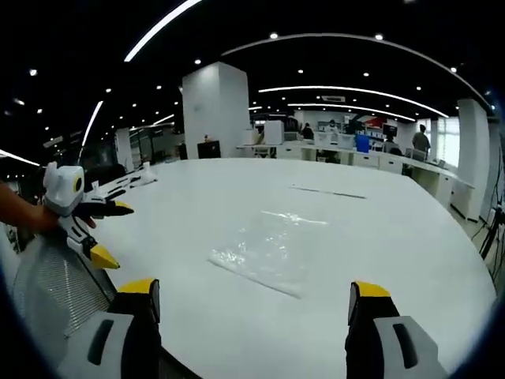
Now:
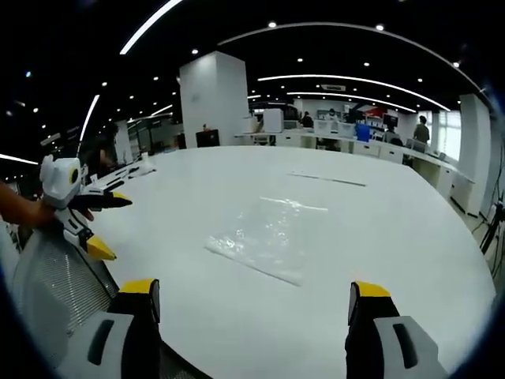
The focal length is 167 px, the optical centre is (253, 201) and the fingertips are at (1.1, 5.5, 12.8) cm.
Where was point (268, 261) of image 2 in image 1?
[269, 274]
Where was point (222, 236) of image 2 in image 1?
[224, 249]
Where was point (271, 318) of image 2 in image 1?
[271, 329]
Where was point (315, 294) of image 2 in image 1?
[314, 305]
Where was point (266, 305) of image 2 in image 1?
[266, 316]
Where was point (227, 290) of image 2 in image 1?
[229, 301]
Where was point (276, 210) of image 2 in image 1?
[277, 224]
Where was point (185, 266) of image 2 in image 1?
[186, 277]
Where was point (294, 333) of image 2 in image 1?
[294, 343]
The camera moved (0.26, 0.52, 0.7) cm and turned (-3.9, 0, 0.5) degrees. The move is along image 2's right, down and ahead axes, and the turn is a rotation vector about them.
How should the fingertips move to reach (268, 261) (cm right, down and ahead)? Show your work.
In image 1: (269, 274)
Lens distortion: small
Without the rotation = (269, 274) rotated by (3.9, 0, -0.5) degrees = (269, 261)
Shift in x = 269 − 268 = 1 px, too small to triangulate
Estimated depth ≈ 23.8 cm
Right of the camera ≈ 2.3 cm
Down from the camera ≈ 8.9 cm
From the fingertips = (right, down, depth) − fingertips = (2.3, 8.9, 23.8) − (1.1, 5.5, 12.8) = (1.2, 3.4, 11.0) cm
Between the fingers? no
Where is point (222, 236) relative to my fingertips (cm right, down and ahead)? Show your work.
In image 1: (224, 249)
Lens distortion: small
Without the rotation = (224, 249) rotated by (3.9, 0, -0.5) degrees = (225, 237)
Shift in x = 225 − 222 = 3 px, too small to triangulate
Estimated depth ≈ 29.7 cm
Right of the camera = (x − centre x) × depth / focal length = (222 − 253) × 29.7 / 167 = -5.5 cm
Down from the camera = (y − centre y) × depth / focal length = (236 − 201) × 29.7 / 167 = 6.2 cm
From the fingertips = (right, down, depth) − fingertips = (-5.5, 6.2, 29.7) − (1.1, 5.5, 12.8) = (-6.6, 0.7, 16.9) cm
Between the fingers? no
